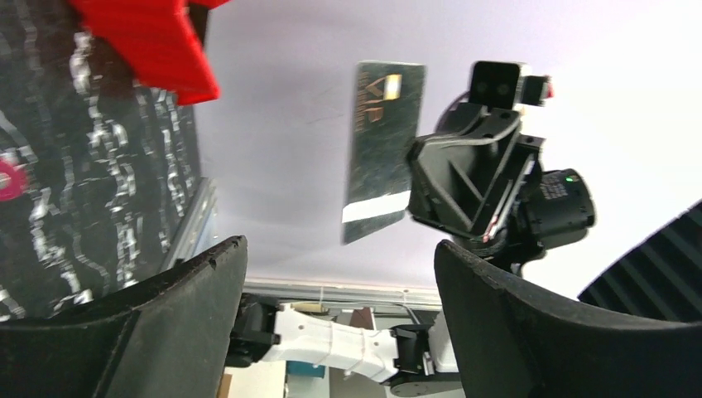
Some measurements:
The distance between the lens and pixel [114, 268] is 0.34m.
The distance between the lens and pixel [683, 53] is 0.52m.
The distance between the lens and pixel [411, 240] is 0.79m.
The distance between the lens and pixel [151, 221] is 0.42m.
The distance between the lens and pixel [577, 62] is 0.53m.
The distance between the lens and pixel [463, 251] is 0.12m.
